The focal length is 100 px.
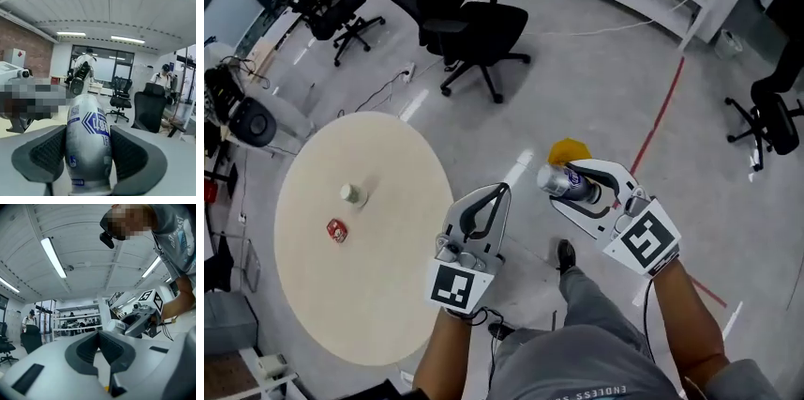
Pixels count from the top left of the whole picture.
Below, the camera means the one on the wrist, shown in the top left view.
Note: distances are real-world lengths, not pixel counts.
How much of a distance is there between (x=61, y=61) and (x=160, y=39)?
508.7 cm

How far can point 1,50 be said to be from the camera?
76.13 inches

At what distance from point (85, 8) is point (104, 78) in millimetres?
3724

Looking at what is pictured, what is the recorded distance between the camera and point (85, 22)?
8.797ft

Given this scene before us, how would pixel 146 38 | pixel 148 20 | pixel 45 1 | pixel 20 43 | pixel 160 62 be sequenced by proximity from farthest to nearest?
pixel 160 62 → pixel 146 38 → pixel 20 43 → pixel 148 20 → pixel 45 1

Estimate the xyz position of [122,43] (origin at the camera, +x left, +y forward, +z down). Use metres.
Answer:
(-1.390, 4.533, -2.901)

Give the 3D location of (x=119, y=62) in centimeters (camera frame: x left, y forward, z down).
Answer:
(-123.5, 493.5, -189.0)

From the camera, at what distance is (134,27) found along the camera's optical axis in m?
2.650

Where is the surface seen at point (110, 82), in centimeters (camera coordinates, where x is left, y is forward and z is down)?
(-73.6, 528.6, -85.3)

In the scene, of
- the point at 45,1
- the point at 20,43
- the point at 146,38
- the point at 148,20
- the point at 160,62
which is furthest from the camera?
the point at 160,62

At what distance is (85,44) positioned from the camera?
4.655 metres

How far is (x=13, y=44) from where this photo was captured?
226.3cm

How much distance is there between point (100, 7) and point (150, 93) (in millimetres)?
2484

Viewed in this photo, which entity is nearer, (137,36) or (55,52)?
(137,36)

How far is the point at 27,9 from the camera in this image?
1.739 metres

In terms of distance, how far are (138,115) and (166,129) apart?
2.109 m

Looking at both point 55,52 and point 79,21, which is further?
point 55,52

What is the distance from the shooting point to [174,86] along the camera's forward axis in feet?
14.952

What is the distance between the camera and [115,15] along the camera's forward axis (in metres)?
2.129

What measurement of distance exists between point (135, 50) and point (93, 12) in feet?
10.890

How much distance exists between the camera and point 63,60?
490.5 centimetres

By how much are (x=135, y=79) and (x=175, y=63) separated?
2.838 m

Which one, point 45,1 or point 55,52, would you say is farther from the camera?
point 55,52
